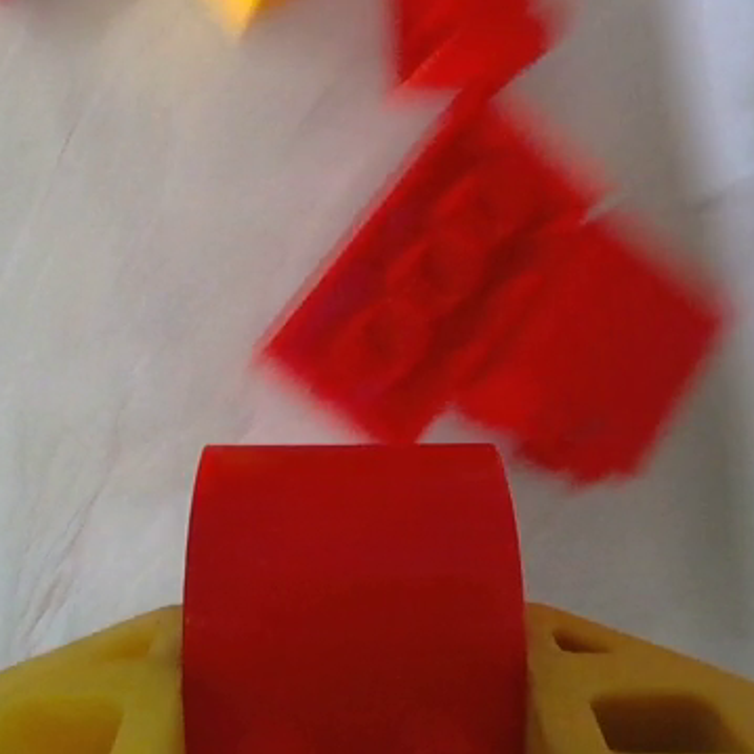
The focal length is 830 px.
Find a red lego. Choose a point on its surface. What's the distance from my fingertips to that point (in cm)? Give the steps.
Where the fingertips would meet: pixel (356, 656), depth ≈ 9.3 cm
Red lego: pixel (355, 645), depth ≈ 6.6 cm
Ahead = object depth − fingertip depth = 6.6 − 9.3 = -2.7 cm
Right of the fingertips ≈ 0.0 cm
Down from the fingertips ≈ -1.1 cm
Total distance = √(ahead² + right² + down²) = √((-2.7)² + 0.0² + (-1.1)²) = 2.9 cm
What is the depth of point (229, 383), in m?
0.161
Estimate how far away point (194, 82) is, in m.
0.158
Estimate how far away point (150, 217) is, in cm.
15.7
